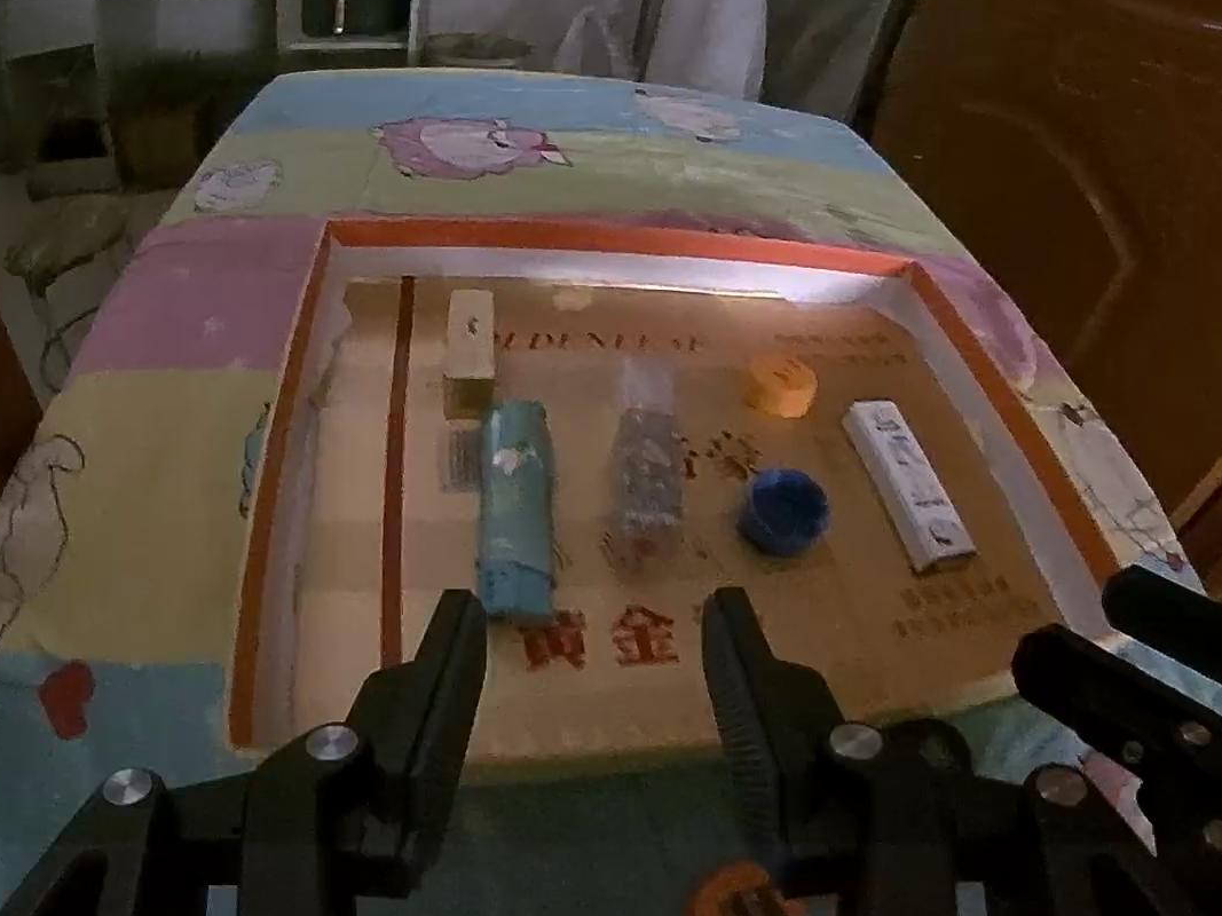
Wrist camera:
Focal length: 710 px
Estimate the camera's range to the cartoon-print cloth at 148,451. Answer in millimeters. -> 220 mm
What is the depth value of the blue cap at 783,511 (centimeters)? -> 23.6 cm
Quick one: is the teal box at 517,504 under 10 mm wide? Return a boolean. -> false
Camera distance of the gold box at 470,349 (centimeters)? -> 25.5 cm
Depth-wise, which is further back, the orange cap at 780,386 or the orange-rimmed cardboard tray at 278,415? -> the orange cap
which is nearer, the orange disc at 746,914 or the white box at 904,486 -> the orange disc
